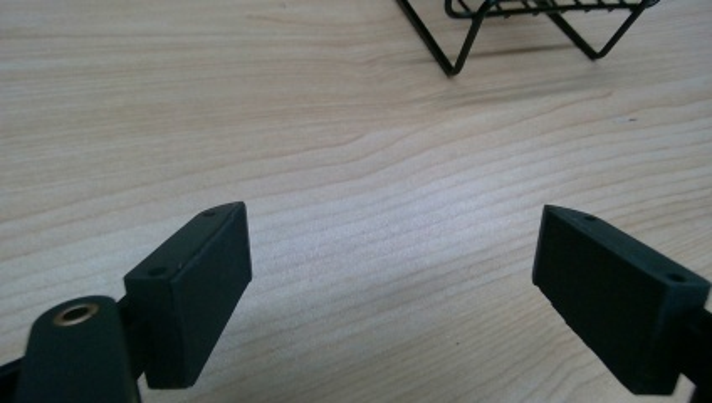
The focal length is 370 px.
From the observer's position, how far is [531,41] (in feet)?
0.751

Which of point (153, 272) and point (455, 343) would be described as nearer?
point (153, 272)

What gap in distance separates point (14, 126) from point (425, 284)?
170 mm

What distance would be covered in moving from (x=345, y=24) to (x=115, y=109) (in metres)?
0.127

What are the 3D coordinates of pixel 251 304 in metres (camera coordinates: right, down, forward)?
(-0.035, 0.034, 0.121)

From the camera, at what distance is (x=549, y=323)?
0.133 m

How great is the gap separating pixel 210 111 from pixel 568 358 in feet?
0.563

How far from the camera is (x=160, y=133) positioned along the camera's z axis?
150mm

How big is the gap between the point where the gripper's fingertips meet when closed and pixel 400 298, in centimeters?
3.2

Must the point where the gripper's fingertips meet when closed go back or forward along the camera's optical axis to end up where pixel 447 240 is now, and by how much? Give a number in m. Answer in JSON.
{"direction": "forward", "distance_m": 0.031}

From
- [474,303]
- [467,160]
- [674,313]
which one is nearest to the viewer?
[674,313]

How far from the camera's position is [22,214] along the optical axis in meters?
0.125

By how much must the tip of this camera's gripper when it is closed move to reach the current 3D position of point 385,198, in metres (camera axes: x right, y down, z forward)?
(0.002, -0.009, 0.037)

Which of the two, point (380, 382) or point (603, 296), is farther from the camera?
point (380, 382)

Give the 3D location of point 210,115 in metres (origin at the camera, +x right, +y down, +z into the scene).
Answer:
(-0.064, -0.038, 0.159)

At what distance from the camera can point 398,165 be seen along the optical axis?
160 mm

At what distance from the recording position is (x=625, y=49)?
24.1 cm

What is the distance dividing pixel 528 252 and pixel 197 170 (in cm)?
13.7

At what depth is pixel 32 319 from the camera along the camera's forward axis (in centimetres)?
10.9

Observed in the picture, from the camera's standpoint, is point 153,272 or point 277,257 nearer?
point 153,272

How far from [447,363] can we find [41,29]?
22.9cm

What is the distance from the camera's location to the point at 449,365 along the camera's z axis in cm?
12.1

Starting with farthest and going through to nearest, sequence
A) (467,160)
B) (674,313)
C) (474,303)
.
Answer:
(467,160) > (474,303) > (674,313)

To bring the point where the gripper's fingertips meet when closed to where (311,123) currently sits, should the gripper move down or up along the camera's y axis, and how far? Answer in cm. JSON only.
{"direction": "up", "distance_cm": 4.3}

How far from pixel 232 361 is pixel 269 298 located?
0.072 feet

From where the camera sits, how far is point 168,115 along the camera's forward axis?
0.512 ft

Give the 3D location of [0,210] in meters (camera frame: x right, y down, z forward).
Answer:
(-0.122, 0.003, 0.124)
